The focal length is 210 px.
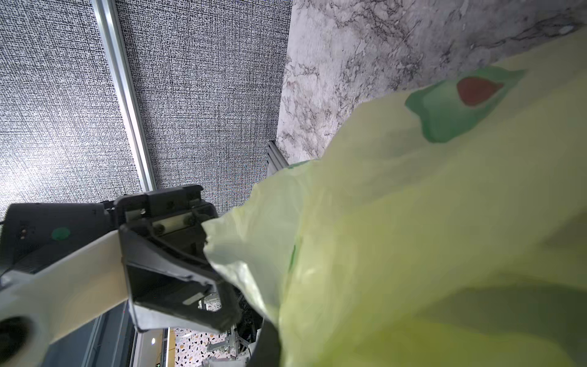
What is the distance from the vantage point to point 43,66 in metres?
0.44

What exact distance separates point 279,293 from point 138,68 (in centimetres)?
62.1

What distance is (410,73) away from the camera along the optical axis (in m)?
0.23

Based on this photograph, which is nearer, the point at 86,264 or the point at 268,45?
the point at 86,264

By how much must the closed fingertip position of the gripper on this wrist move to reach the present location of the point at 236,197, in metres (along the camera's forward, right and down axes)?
(0.707, -0.194, 0.020)

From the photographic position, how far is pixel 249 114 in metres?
0.66

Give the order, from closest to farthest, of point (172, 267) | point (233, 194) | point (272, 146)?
point (172, 267) < point (272, 146) < point (233, 194)

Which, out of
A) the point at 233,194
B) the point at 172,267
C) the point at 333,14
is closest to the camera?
the point at 172,267

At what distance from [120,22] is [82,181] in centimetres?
41.1

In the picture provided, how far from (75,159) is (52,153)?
1.72 inches

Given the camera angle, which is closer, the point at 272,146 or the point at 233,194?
the point at 272,146

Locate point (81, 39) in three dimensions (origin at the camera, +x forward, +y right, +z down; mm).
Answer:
(438, -438, -276)

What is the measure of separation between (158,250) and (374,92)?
29.8 cm

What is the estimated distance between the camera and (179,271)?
0.13 metres

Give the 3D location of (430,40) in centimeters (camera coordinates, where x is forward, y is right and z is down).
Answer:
(21.1, 14.9, -13.2)

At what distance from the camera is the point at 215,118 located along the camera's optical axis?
62.4 centimetres

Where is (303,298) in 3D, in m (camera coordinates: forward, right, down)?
(0.070, 0.006, 0.039)

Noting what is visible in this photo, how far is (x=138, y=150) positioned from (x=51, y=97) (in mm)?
191

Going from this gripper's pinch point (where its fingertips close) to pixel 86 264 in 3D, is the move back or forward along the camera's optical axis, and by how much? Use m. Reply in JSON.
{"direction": "forward", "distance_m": 0.044}

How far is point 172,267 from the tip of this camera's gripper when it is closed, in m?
0.08

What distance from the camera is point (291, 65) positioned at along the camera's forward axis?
1.705 feet

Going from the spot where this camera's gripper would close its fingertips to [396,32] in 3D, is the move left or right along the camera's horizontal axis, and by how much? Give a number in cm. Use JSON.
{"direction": "right", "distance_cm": 13.2}

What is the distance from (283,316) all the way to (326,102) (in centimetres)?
37.8

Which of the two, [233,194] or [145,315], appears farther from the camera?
[233,194]

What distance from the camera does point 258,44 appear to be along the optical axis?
1.860 ft

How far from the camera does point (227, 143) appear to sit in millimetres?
679

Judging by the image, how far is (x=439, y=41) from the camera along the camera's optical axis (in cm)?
20.3
